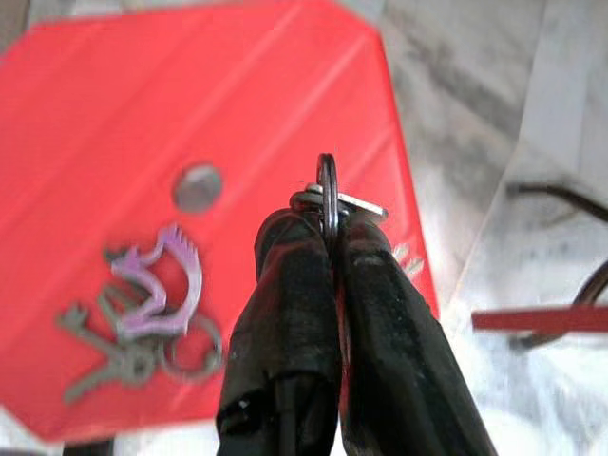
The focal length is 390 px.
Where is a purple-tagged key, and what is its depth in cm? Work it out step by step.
Pixel: (142, 322)
Edges: (154, 248), (162, 335)
Apparent size = sqrt((162 - 154)^2 + (335 - 248)^2) = 87 px
Physical size: about 4.9 cm
Distance = focal length * physical size / apparent size = 390 * 4.9 / 87 = 22.0 cm
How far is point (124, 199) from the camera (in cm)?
22.9
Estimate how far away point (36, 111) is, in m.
0.243
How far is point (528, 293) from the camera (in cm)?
66.7
